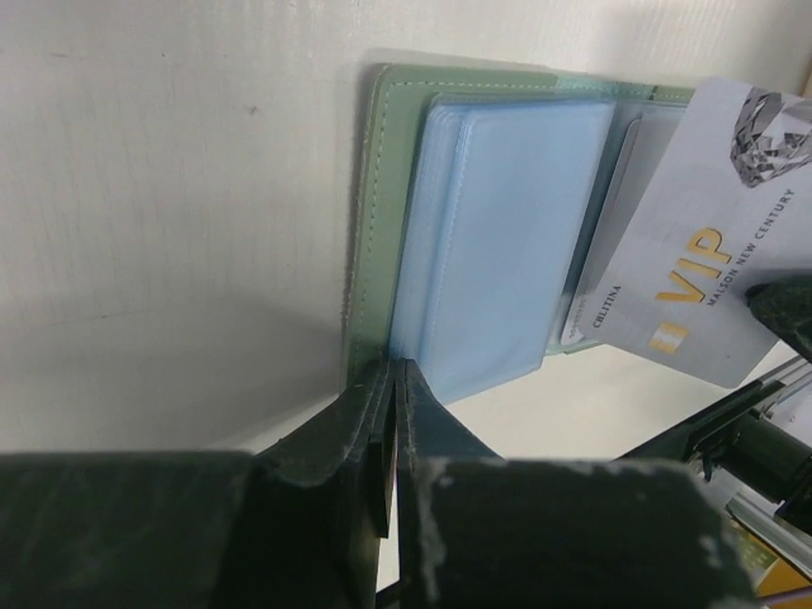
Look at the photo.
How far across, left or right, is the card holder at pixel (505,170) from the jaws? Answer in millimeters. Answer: 30 to the right
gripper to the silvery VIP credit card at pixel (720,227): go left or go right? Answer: right
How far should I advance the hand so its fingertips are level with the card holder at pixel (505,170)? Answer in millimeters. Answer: 27
